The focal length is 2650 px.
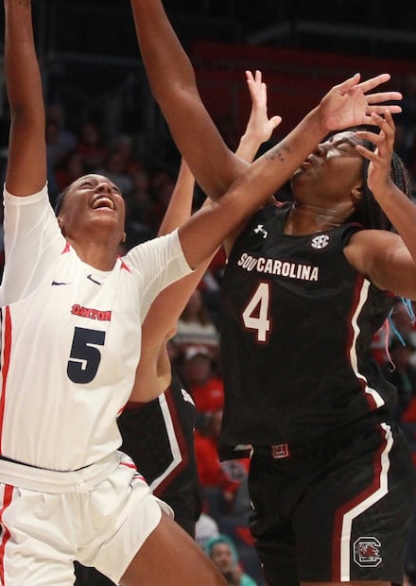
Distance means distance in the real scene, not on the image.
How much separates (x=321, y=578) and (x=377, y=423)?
0.57 meters

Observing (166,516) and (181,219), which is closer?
(166,516)

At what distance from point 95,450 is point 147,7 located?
149 centimetres

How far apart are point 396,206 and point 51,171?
18.3 m

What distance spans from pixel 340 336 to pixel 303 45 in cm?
3165

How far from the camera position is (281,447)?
783 cm

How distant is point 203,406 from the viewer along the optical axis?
19810 mm

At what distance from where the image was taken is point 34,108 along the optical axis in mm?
7735

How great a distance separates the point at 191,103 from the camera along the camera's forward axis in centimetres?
827

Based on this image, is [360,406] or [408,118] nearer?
[360,406]

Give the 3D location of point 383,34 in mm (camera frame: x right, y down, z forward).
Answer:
(2604, -3839, 39397)

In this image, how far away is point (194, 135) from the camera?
8275 millimetres

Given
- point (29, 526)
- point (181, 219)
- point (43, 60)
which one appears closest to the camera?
point (29, 526)

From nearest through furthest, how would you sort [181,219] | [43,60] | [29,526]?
1. [29,526]
2. [181,219]
3. [43,60]

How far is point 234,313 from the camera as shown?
8.02 metres

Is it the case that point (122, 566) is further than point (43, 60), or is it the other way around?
point (43, 60)

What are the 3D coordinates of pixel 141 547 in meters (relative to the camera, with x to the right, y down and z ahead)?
(-0.19, 0.73, 7.59)

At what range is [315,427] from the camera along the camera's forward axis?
775 cm

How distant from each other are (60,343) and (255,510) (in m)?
0.94

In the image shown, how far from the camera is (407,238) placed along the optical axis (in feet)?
24.0

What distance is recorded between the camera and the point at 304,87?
33.2 meters

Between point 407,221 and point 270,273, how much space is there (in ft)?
2.41

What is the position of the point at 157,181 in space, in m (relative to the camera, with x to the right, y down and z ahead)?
(-0.50, -1.10, 26.27)
